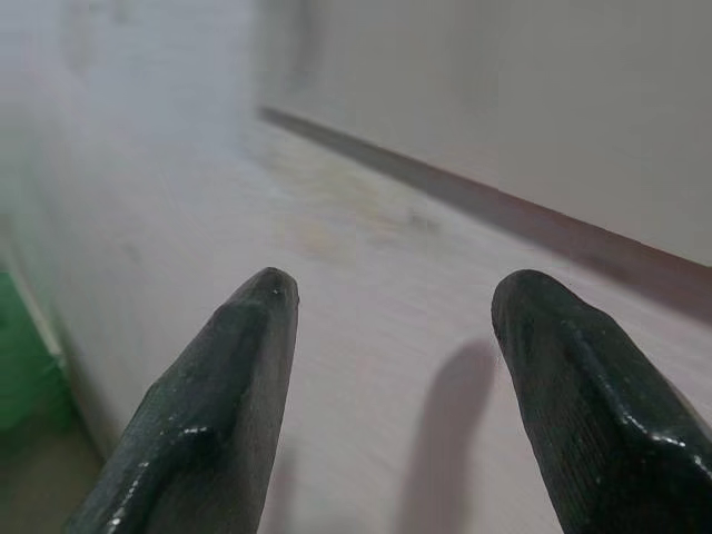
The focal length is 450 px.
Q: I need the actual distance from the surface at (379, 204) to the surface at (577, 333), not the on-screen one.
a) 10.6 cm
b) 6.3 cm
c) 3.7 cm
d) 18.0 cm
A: a
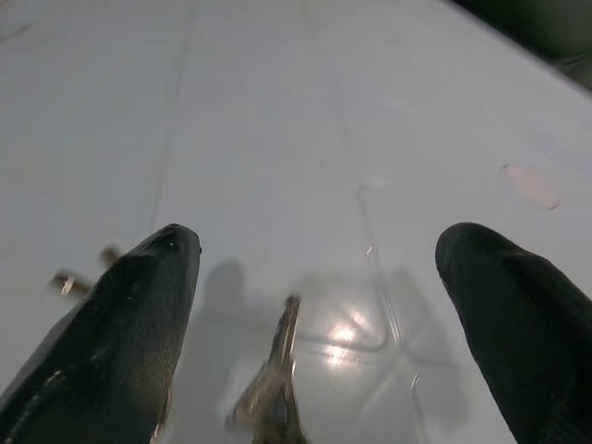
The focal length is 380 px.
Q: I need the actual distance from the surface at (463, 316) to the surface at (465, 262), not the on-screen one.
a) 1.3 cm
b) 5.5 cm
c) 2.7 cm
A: a
